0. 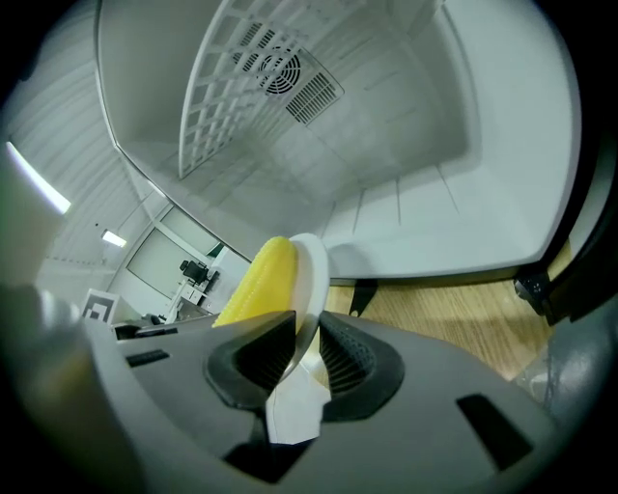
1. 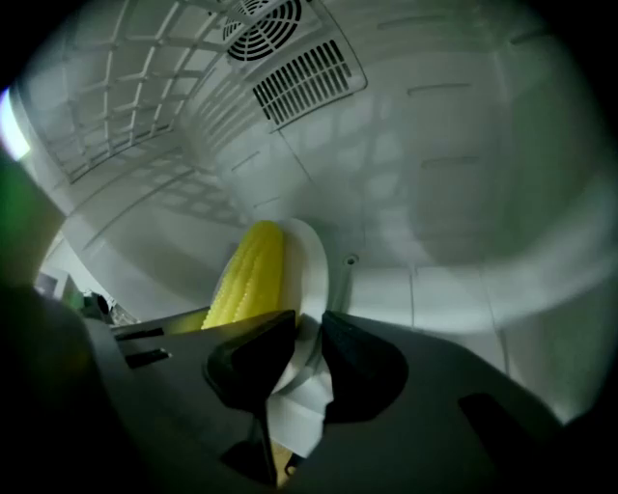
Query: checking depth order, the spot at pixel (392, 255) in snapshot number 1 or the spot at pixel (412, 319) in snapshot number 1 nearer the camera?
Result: Should be the spot at pixel (412, 319) in snapshot number 1.
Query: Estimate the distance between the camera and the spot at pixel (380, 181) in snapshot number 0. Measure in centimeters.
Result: Depth: 22.3 cm.
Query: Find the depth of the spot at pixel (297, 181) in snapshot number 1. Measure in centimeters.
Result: Maybe 15.4 cm.
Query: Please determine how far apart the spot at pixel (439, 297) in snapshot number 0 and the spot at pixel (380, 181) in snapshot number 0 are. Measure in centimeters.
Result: The distance is about 19.5 cm.
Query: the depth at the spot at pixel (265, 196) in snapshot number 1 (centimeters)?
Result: The spot at pixel (265, 196) in snapshot number 1 sits about 18.3 cm away.
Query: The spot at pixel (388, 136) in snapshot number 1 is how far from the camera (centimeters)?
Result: It's roughly 9.4 cm from the lens.
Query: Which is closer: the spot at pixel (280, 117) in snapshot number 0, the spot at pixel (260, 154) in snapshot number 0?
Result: Should be the spot at pixel (280, 117) in snapshot number 0.
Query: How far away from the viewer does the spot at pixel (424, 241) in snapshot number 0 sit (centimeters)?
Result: 12.1 cm, roughly.
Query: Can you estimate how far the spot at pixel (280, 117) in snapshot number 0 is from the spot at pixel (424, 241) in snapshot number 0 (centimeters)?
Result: Close to 30.7 cm.
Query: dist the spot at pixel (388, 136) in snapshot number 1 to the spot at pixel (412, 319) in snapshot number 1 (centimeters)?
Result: Approximately 14.5 cm.
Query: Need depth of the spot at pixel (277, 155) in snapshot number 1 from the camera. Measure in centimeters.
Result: Somewhere near 14.1 cm.
